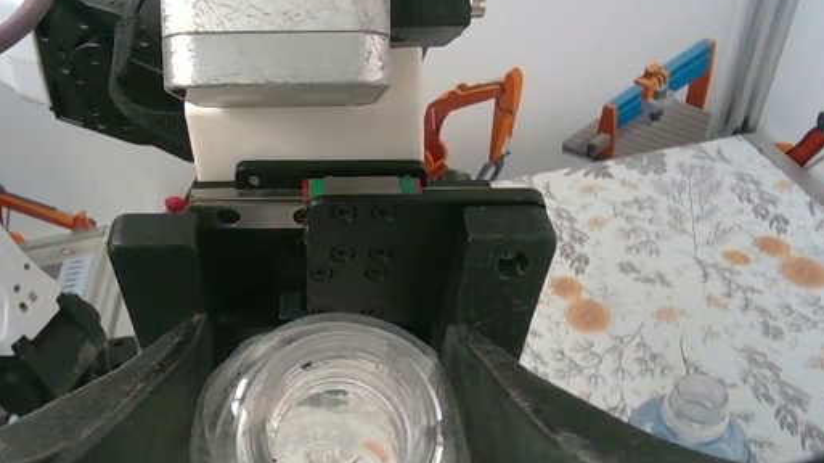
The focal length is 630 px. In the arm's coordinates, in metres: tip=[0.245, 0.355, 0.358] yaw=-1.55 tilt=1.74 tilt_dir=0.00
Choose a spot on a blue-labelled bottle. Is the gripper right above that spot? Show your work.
Blue-labelled bottle: at (691, 417)
Spot straight below the gripper: (328, 335)
Offset right in the image ≈ 0.165 m
Offset up in the image ≈ 0.101 m, ignoring height (the point only appears below the landing spot because of the viewpoint)
Image right, in the arm's axes = (cos(yaw), sin(yaw)) = (cos(-1.55), sin(-1.55)) = (0.021, -1.000)
Image up, in the arm's axes = (-sin(yaw), cos(yaw)) = (1.000, 0.021)
Move = offset right × image right + offset up × image up = 0.165 × (0.021, -1.000) + 0.101 × (1.000, 0.021) = (0.104, -0.163) m
Goal = tip + move = (0.245, 0.355) + (0.104, -0.163) = (0.349, 0.192) m
Distance to move = √(0.104² + (-0.163)²) = 0.193 m
Lined up (within 0.02 m)? 0.193 ≥ 0.02, so no
